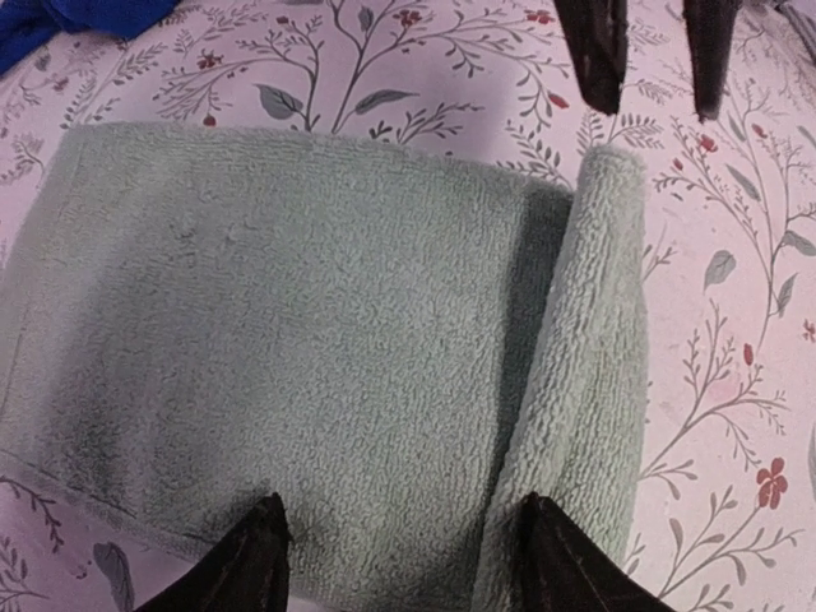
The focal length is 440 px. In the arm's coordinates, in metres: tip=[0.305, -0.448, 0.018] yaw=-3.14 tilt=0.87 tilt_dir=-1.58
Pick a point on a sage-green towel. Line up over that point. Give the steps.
Sage-green towel: pixel (293, 330)
Where the gripper would land: (405, 519)
Offset right in the picture ≈ -0.029 m
Offset up in the picture ≈ 0.047 m
Picture right, in the arm's axes = (cos(yaw), sin(yaw)) = (cos(-3.14), sin(-3.14)) = (-1.000, -0.002)
Picture up, in the arm's axes = (-sin(yaw), cos(yaw)) = (0.002, -1.000)
Move = offset right · picture right + offset up · picture up = -0.029 · (-1.000, -0.002) + 0.047 · (0.002, -1.000) = (0.029, -0.047) m
Goal = tip + move = (0.305, -0.448) + (0.029, -0.047) = (0.334, -0.495) m
Distance to move = √(0.029² + (-0.047)²) = 0.055 m
Lined up already (within 0.02 m)? 0.055 ≥ 0.02, so no
